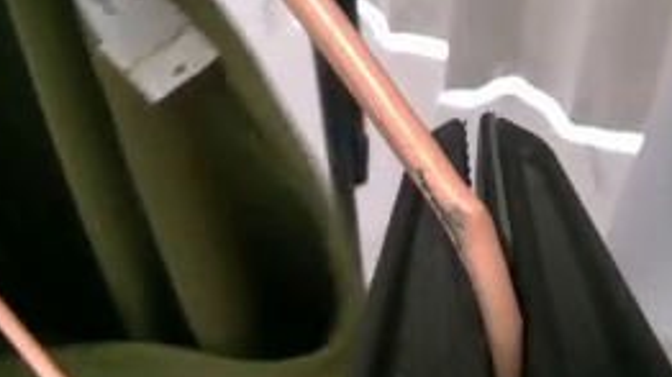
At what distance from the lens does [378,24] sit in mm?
1697

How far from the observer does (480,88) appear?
5.258 feet

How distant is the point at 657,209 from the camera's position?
752mm

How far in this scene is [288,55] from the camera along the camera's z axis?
1.678 m

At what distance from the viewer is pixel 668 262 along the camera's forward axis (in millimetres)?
743

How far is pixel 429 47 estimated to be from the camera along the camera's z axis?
5.478 feet
